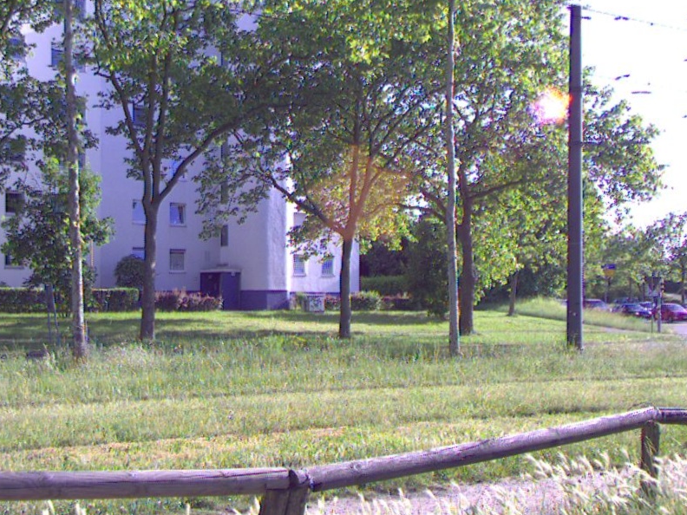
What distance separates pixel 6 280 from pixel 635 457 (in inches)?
1440

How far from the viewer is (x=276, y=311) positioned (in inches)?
1660

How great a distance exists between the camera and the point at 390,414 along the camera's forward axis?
940 centimetres

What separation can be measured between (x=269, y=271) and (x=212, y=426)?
43.6 m

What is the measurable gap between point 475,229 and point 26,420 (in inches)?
1438

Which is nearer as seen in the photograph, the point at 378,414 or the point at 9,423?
the point at 9,423

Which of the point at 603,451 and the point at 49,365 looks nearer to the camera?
the point at 603,451

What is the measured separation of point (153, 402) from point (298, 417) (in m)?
2.22

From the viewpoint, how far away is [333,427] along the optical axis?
8.50m

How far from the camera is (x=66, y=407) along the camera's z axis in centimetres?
920

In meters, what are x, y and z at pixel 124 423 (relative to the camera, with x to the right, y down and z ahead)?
(-2.15, 1.57, 8.14)

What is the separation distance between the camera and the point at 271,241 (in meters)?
52.1

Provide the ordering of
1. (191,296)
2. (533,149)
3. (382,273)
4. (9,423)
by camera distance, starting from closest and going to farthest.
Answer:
(9,423) < (533,149) < (191,296) < (382,273)

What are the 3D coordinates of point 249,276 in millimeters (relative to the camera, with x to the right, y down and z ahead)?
(-5754, 1117, 51461)

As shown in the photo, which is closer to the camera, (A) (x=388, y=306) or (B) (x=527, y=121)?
(B) (x=527, y=121)

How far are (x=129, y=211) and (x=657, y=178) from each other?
2886 cm

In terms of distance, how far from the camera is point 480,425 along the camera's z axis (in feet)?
29.3

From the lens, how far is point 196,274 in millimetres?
53124

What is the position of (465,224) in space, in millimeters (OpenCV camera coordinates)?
(4983, -1273, 37595)

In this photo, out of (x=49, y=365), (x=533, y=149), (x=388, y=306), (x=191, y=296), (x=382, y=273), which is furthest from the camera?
(x=382, y=273)

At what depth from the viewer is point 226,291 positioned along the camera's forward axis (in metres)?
51.8

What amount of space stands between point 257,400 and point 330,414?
0.84m

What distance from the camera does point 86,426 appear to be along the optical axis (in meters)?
8.21
